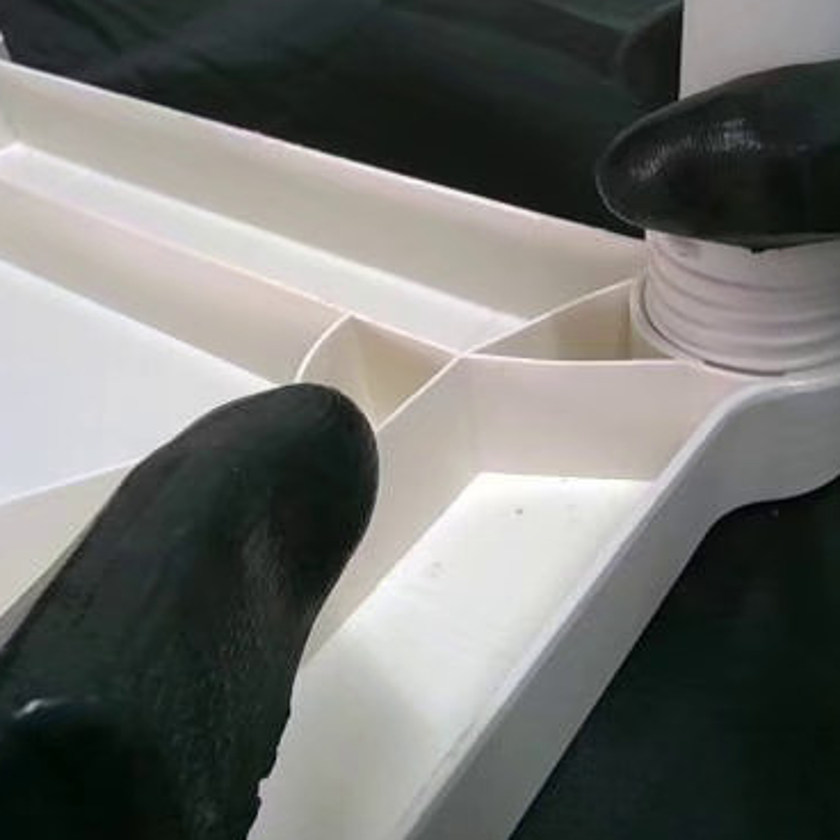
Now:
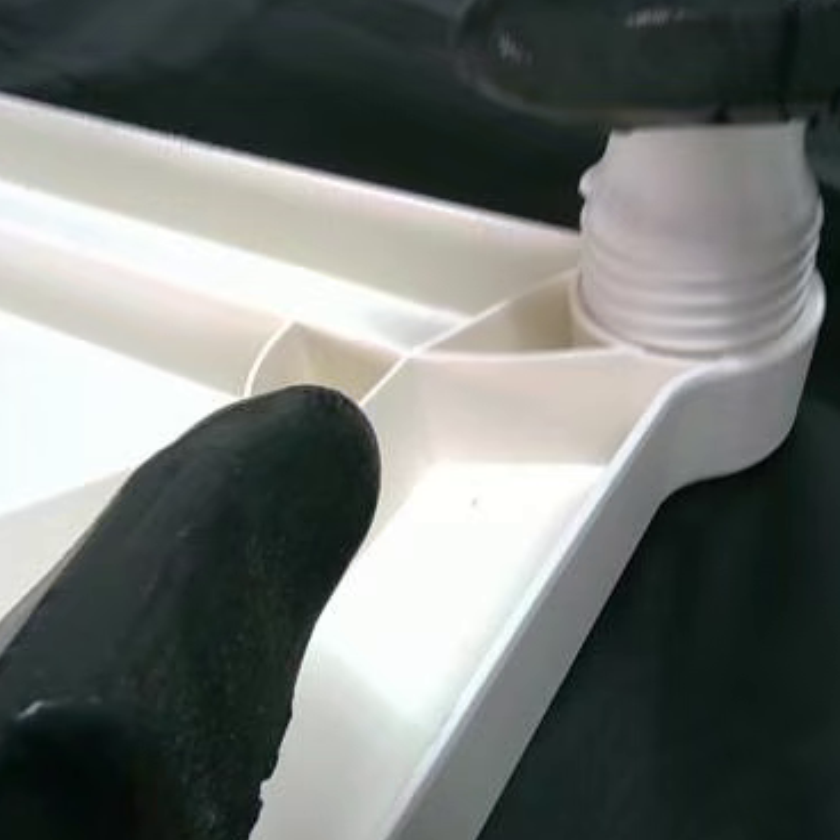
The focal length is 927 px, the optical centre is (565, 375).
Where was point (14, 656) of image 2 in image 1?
on the gripper
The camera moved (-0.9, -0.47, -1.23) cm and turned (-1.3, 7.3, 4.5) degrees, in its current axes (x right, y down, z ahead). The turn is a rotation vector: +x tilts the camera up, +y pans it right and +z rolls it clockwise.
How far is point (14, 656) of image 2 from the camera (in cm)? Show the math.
Same point in image 1: it moves with the camera, so can't triangulate
Depth ≈ 5.7 cm
